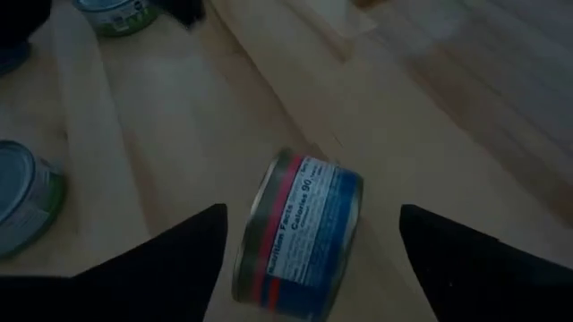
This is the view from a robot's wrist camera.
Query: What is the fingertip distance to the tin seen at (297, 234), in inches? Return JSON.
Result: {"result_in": 0.7}
